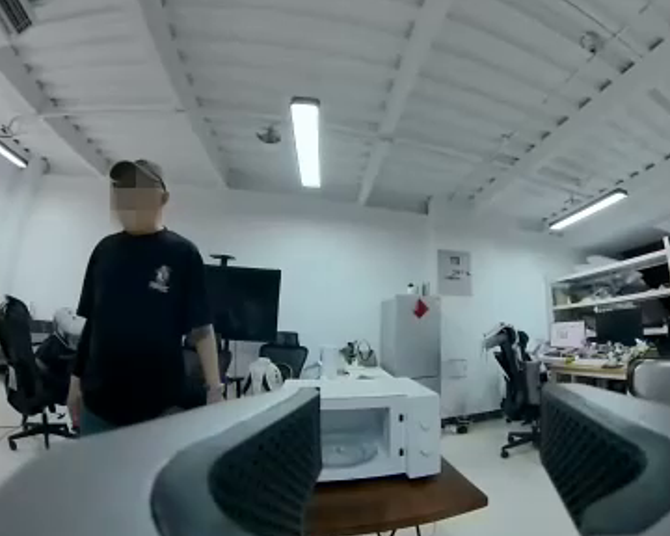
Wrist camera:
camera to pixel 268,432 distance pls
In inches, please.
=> The depth is 2.7 inches.
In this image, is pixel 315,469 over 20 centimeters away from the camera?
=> no
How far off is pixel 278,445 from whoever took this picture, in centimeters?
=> It's 7.1 centimeters away.
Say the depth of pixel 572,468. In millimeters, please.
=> Somewhere near 49 millimeters.
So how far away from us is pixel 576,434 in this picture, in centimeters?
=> It's 5.0 centimeters away.
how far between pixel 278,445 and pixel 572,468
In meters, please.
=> Looks like 0.080 meters.
